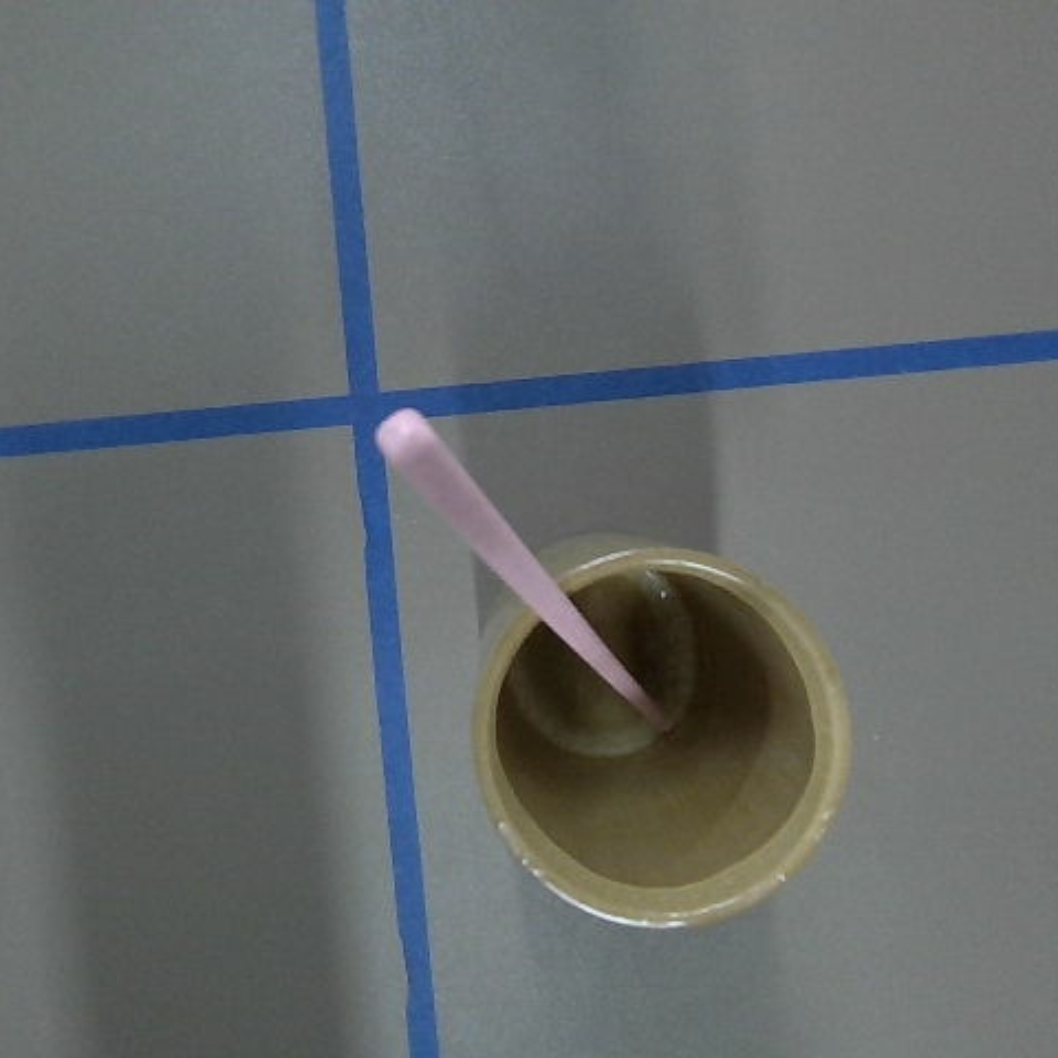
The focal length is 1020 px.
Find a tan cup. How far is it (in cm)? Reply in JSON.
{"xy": [646, 827], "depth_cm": 26.5}
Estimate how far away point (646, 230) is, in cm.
33.9
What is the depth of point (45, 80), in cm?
33.8
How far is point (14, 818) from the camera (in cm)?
34.7
